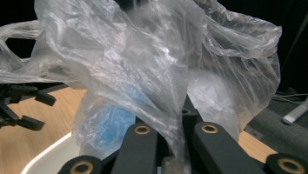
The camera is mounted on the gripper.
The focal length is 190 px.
Is the separation between the point at (43, 117) and the camera under 70 centimeters?
(1) No
(2) Yes
=> 2
Can you tell how far the point at (22, 111) is from the camera?
(1) 50.3 centimeters
(2) 70.4 centimeters
(3) 98.7 centimeters
(4) 35.9 centimeters
=> 1
Where along the depth axis is the point at (268, 15), counting from the camera?
(1) 176.5 centimeters
(2) 264.6 centimeters
(3) 396.5 centimeters
=> 1
How far does the point at (292, 130) lie from the point of view of this shot?
(1) 215.2 centimeters
(2) 309.7 centimeters
(3) 445.6 centimeters
(4) 149.6 centimeters
=> 4
Of the point at (253, 147) and the point at (272, 143), is the latter farther from the camera?
(1) No
(2) Yes
=> 2
